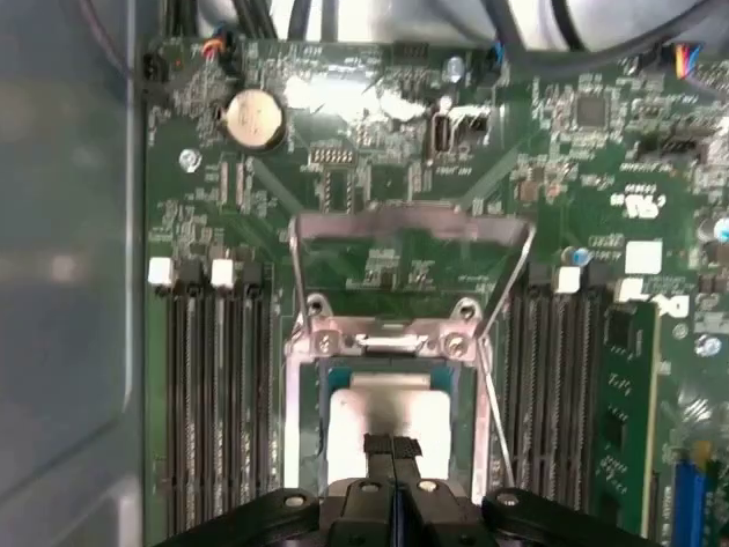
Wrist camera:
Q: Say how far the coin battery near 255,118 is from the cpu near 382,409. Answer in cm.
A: 11.3 cm
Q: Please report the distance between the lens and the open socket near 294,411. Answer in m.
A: 0.169 m
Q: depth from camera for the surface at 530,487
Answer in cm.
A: 17.2 cm
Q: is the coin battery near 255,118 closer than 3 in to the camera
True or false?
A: false
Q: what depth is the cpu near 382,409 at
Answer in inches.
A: 6.4 in
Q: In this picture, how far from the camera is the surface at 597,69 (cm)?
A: 16.9 cm
